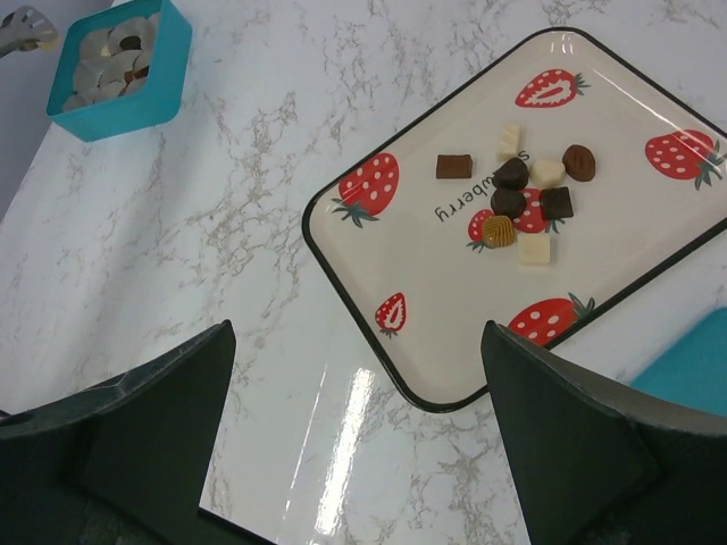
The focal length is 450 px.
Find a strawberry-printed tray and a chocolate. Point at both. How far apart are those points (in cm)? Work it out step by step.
Strawberry-printed tray: pixel (392, 232), depth ~ 45.5 cm
Chocolate: pixel (511, 176), depth ~ 41.9 cm
Difference in the image plane ~ 12.1 cm
Depth difference = 45.5 - 41.9 = 3.6 cm
Total distance = sqrt(difference in the image plane**2 + depth difference**2) = sqrt(12.1**2 + 3.6**2) = 12.6 cm
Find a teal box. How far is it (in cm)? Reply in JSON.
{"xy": [155, 102], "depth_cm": 59.0}
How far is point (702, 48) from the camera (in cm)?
41.8
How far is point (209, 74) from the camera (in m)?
0.63
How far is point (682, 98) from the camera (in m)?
0.41
